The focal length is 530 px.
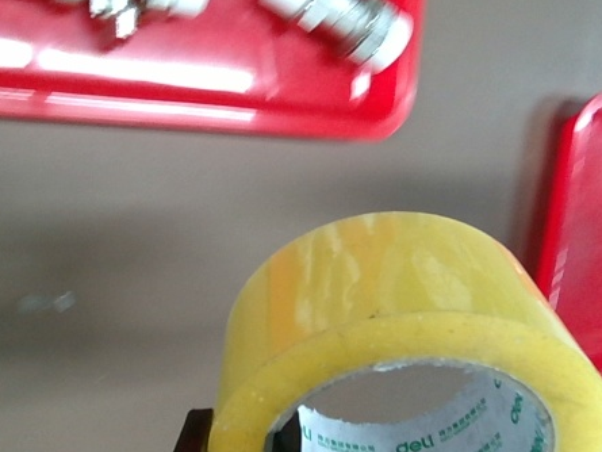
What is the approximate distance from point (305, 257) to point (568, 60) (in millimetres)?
510

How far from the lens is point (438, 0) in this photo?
0.446m

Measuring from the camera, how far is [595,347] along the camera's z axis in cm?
67.8

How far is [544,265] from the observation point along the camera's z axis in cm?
57.9

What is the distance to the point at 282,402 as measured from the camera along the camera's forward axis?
0.128 metres

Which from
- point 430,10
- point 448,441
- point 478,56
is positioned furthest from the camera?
point 478,56

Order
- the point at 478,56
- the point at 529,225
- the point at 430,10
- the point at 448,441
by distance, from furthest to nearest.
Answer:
the point at 529,225 > the point at 478,56 > the point at 430,10 > the point at 448,441

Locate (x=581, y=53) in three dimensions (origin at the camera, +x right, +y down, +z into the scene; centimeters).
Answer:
(28.6, -17.6, 55.2)

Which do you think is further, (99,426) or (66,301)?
(99,426)

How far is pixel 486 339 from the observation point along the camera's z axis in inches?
4.77

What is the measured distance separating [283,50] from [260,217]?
0.400 ft

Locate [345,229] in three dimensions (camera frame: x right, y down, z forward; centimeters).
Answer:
(1.3, 0.1, 15.1)

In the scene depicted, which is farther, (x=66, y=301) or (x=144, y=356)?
(x=144, y=356)

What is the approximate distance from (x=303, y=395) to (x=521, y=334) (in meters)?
0.053

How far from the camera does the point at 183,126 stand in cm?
33.6

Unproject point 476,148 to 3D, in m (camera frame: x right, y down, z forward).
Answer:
(0.165, -0.073, 0.503)

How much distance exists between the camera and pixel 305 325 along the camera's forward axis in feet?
0.408

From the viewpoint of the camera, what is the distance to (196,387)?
0.401m

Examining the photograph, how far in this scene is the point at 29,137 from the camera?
1.014 feet

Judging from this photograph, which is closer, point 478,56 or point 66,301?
point 66,301

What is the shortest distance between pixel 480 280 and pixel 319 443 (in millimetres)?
96

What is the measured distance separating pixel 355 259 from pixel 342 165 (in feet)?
0.977

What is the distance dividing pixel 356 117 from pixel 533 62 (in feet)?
0.742
